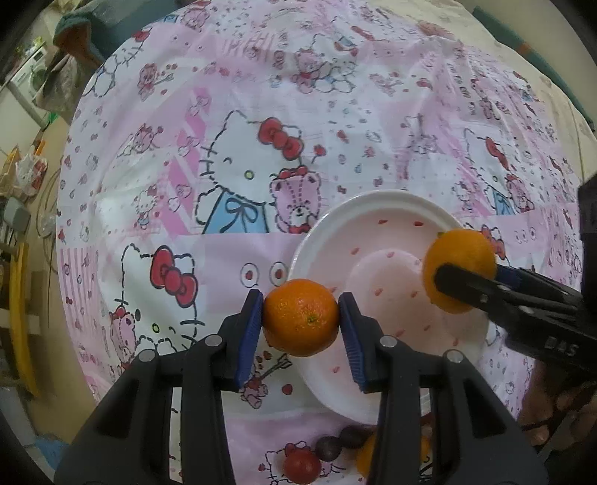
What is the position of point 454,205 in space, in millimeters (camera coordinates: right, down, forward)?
(169, -37, 208)

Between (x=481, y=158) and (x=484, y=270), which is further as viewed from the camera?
(x=481, y=158)

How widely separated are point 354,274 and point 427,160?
0.159m

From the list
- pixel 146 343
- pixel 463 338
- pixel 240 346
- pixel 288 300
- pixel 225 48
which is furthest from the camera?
pixel 225 48

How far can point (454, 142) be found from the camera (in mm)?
240

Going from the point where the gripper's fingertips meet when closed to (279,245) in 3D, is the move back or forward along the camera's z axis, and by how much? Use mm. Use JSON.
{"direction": "forward", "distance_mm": 49}

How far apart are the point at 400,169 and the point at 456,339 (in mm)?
178

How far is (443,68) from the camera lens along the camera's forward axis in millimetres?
259

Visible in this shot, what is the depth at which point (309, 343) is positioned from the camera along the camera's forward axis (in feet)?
0.331

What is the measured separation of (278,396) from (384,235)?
16.4 centimetres

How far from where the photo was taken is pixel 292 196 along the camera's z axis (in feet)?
0.633

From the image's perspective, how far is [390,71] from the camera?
256 millimetres

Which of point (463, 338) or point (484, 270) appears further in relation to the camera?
point (463, 338)

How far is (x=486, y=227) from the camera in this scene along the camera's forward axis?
20.2cm

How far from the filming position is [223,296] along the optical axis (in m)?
0.160

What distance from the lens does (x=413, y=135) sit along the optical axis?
214 mm

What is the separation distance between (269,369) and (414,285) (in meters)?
0.146

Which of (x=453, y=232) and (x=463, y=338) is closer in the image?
(x=453, y=232)

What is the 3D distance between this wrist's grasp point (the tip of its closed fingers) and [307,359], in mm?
52

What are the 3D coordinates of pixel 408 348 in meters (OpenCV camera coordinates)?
(0.040, 0.040, 0.072)

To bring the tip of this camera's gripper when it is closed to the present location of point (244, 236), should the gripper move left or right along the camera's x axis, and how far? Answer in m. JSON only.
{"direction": "left", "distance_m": 0.043}

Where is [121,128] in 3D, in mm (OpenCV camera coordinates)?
(-203, -126, 180)

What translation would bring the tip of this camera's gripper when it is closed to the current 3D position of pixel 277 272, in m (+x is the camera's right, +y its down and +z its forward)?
(-0.017, -0.009, 0.043)

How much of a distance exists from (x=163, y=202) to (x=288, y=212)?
0.107m

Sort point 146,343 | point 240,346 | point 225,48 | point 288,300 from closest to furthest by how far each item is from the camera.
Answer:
point 240,346 < point 288,300 < point 146,343 < point 225,48

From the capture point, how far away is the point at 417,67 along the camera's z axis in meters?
0.248

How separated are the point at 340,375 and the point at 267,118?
24.7 cm
